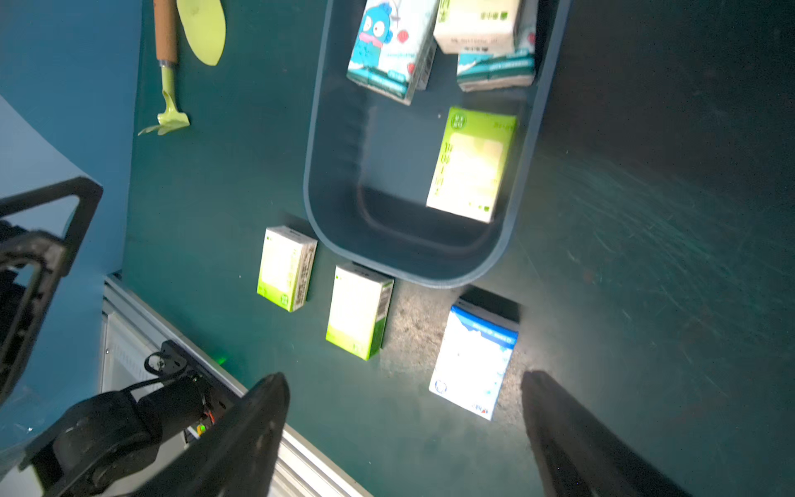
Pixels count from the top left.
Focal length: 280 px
axial distance tip to the light-blue cartoon pocket tissue packet located at (390,63)	17.6 cm
sideways offset of the light-blue cartoon pocket tissue packet located at (390,63) from fingertips	0.7 cm left
the light-blue cartoon pocket tissue packet located at (390,63) offset above or below gripper aim (wrist camera)	10.2 cm up
